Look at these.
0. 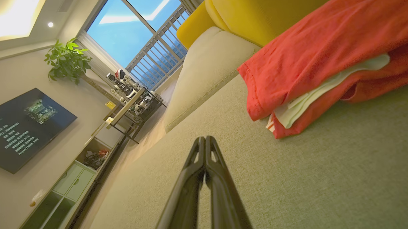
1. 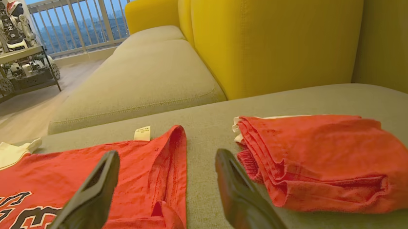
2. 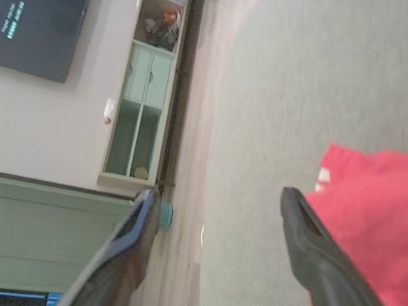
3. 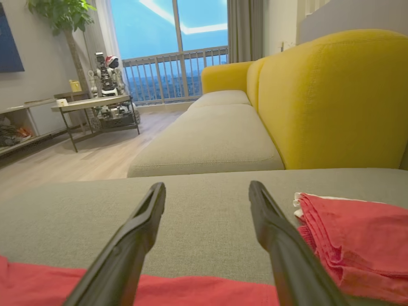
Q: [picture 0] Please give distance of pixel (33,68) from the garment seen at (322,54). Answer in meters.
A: 4.00
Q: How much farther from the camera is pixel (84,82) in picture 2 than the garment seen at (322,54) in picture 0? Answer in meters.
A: 2.30
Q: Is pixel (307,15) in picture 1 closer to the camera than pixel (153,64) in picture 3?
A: yes
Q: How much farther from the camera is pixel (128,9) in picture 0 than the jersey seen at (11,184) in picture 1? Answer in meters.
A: 3.33
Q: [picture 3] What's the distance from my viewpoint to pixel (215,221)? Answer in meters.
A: 0.33
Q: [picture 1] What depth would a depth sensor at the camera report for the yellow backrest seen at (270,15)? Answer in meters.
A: 0.60
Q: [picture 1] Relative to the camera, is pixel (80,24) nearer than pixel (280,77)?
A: no
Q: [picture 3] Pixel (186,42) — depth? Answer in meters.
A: 3.94
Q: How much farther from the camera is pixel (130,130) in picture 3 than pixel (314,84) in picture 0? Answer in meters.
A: 2.74
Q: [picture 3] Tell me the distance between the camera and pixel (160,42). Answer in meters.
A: 3.99
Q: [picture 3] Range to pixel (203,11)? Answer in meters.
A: 3.73
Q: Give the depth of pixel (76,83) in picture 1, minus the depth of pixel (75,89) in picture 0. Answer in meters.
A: -0.60
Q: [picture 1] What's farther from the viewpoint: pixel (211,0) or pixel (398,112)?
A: pixel (211,0)
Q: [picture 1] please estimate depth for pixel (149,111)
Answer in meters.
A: 0.68
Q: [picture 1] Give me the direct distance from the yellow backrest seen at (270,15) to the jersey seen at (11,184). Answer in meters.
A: 0.61
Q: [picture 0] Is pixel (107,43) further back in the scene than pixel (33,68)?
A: yes
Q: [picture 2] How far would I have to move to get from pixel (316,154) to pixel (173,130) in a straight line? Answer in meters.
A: 2.42
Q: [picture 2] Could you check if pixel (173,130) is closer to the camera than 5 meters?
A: yes
